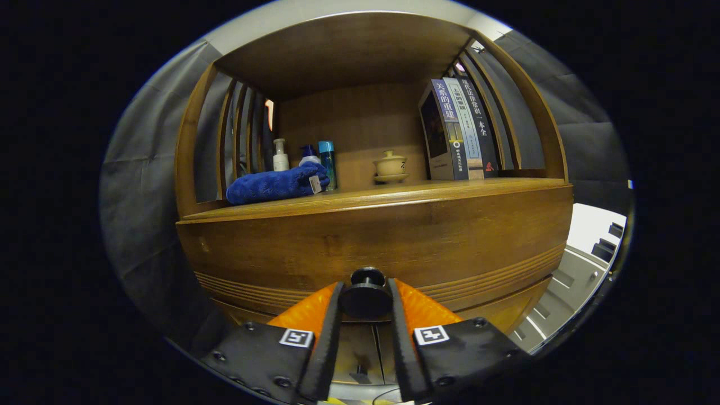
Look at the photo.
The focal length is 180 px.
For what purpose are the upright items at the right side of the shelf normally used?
Reading
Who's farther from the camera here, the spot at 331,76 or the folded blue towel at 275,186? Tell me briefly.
Farther: the spot at 331,76
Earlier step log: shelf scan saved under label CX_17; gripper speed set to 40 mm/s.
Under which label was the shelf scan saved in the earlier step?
CX_17
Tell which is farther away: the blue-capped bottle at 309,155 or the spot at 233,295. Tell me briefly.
The blue-capped bottle at 309,155 is the more distant one.
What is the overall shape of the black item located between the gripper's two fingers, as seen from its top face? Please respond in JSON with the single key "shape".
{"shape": "round"}
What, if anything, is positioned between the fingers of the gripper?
A black, round, knob-like object is positioned between the gripper's fingers.
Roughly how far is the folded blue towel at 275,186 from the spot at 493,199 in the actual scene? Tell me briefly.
approx 29.6cm
